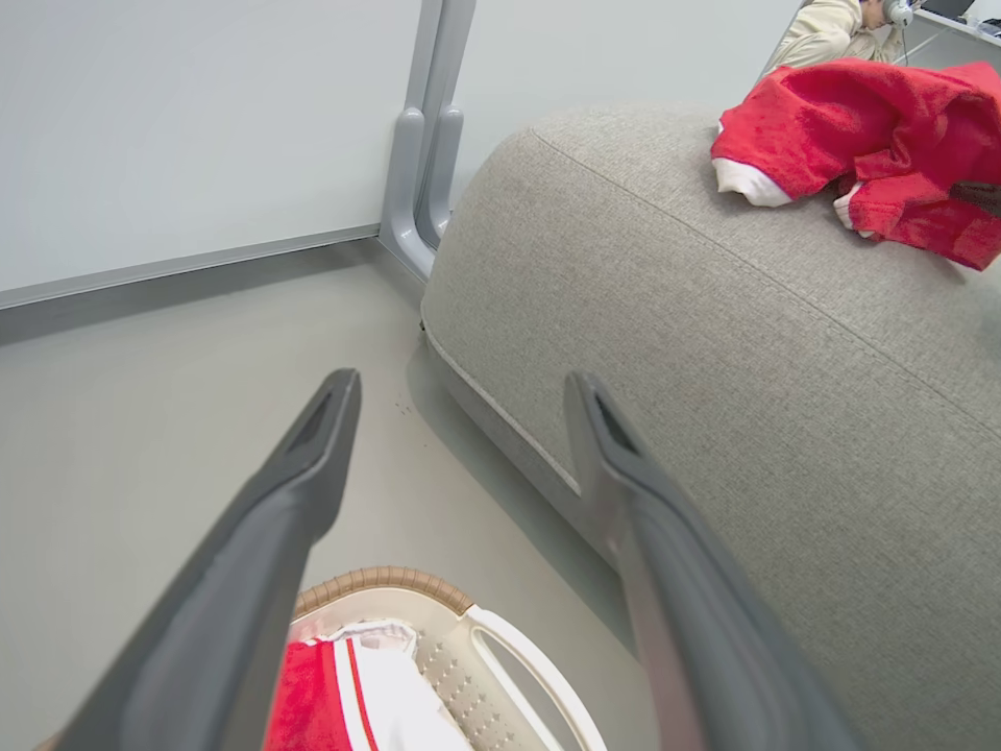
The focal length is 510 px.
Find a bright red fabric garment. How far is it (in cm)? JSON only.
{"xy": [889, 126], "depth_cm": 30.2}
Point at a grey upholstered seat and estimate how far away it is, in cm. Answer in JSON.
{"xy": [861, 387], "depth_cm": 27.0}
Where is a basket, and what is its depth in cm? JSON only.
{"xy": [389, 592], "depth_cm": 29.6}
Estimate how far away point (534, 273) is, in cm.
38.4
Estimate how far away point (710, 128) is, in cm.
40.7
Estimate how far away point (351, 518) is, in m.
0.472
